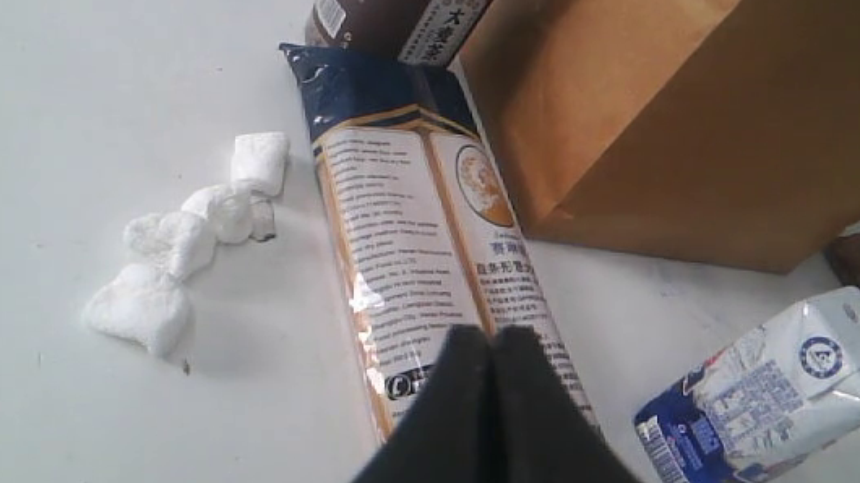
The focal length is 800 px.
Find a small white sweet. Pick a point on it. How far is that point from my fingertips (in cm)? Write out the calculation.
Where the fingertips would meet: at (492, 383), depth: about 12.0 cm
Small white sweet: at (141, 308), depth: about 25.0 cm
Ahead = object depth - fingertip depth = 25.0 - 12.0 = 13.0 cm
Right of the fingertips: about -10.7 cm
Down from the fingertips: about 1.1 cm
Straight-line distance = sqrt(ahead^2 + right^2 + down^2) = sqrt(13.0^2 + (-10.7)^2 + 1.1^2) = 16.9 cm
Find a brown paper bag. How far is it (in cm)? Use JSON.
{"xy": [739, 41], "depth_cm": 29.6}
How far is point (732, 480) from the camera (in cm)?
30.8
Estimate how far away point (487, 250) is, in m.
0.32
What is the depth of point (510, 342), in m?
0.11
